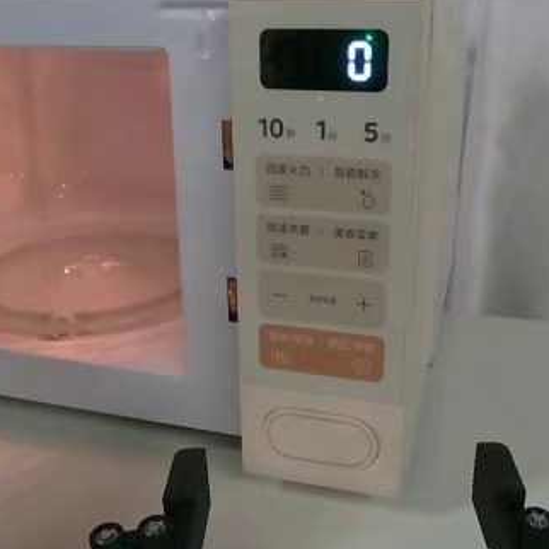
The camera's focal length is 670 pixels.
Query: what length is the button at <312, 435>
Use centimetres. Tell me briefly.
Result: 5.7 cm end to end.
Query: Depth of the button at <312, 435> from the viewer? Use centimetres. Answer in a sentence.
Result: It's roughly 33.0 cm from the lens.
